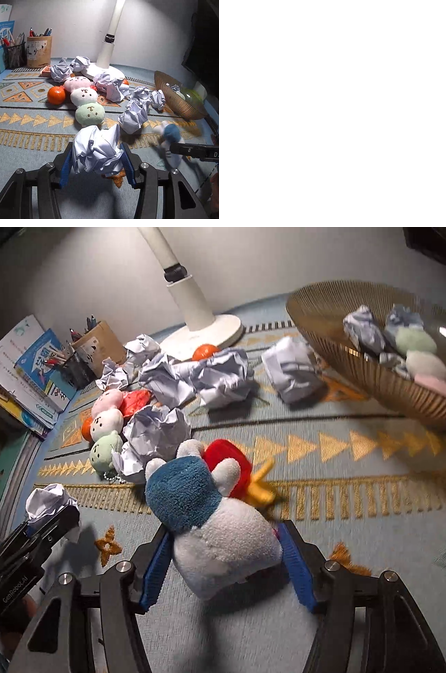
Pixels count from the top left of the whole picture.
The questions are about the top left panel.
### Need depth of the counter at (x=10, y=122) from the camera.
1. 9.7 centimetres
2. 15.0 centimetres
2

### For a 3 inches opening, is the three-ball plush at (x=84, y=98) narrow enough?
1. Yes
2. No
1

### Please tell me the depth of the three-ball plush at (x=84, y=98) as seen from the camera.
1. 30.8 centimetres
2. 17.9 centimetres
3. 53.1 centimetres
2

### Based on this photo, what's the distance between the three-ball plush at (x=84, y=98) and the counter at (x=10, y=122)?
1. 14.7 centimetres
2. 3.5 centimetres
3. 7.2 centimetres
1

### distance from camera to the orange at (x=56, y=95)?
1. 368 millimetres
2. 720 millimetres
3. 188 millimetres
3

